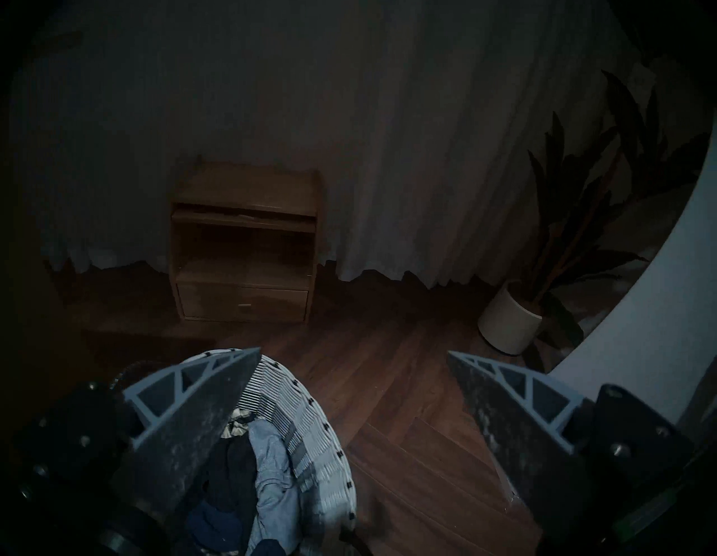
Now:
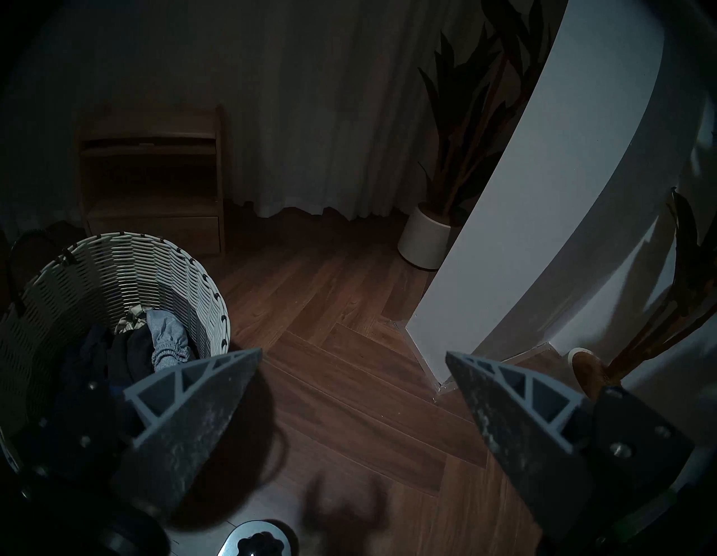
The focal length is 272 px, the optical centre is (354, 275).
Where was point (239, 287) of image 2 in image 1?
[321, 363]
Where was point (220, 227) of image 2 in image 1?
[308, 301]
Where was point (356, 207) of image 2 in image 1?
[437, 275]
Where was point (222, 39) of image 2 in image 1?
[326, 103]
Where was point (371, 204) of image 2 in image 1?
[451, 271]
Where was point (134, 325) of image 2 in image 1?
[231, 431]
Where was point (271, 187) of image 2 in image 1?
[356, 252]
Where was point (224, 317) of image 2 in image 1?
[350, 483]
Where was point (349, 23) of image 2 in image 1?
[460, 96]
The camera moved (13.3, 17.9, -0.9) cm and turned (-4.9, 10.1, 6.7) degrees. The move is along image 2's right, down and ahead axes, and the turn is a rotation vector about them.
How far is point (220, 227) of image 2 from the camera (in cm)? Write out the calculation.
Match in image 1: (308, 301)
Lens distortion: small
With the camera's turn undone = (308, 301) rotated by (4.9, -10.1, -6.7) degrees = (259, 287)
Parallax in y = 287 - 227 = 60 px
Pixels from centre = 287 - 275 = 12 px
Depth = (focal length * move down - pixels from centre * move ahead) / parallax = (272 * 17.9 - 12 * (-0.9)) / 60 = (4868.8 - (-10.8)) / 60 = 4879.6 / 60 = 81.3 cm
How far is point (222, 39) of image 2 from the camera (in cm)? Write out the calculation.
Match in image 1: (326, 103)
Lens distortion: too large to triangulate
Depth by eye ≈ 70.5 cm
